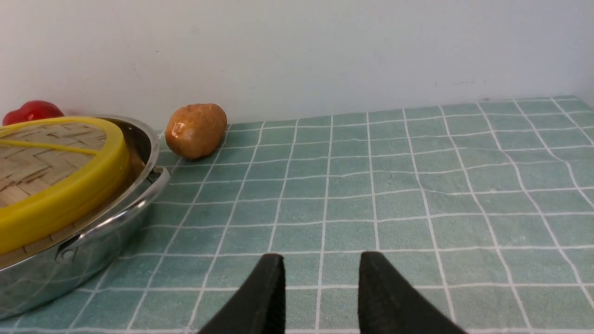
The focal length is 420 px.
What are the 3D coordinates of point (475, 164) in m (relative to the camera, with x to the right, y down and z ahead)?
(0.164, -0.010, 0.409)

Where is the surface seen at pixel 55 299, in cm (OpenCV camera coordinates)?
(-20.6, 10.3, 34.8)

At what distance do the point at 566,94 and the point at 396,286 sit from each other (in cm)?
51.3

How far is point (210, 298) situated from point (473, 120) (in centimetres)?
34.4

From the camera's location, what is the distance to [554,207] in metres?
0.340

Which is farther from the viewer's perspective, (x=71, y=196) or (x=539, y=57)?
(x=539, y=57)

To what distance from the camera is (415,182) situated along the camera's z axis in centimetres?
40.2

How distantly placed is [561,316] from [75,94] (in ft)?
2.015

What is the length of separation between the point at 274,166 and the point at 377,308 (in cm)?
38.6

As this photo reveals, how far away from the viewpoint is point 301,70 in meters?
0.528

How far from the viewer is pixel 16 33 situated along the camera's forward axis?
1.787 feet

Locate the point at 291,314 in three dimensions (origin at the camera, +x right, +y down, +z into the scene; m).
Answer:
(-0.010, 0.099, 0.299)

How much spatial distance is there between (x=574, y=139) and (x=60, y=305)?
490mm

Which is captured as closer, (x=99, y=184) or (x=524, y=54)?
(x=99, y=184)

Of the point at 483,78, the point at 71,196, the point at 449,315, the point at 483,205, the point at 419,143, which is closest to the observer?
the point at 449,315

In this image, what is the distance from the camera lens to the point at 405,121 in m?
0.508

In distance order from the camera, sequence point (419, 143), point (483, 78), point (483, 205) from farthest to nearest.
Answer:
point (483, 78)
point (419, 143)
point (483, 205)

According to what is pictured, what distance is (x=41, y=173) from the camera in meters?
0.358

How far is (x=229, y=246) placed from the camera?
373 mm

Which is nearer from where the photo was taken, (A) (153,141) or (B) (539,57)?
(A) (153,141)

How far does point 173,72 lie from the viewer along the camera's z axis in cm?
55.3

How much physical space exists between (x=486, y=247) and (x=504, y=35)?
0.275 meters

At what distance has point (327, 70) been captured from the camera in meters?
0.524
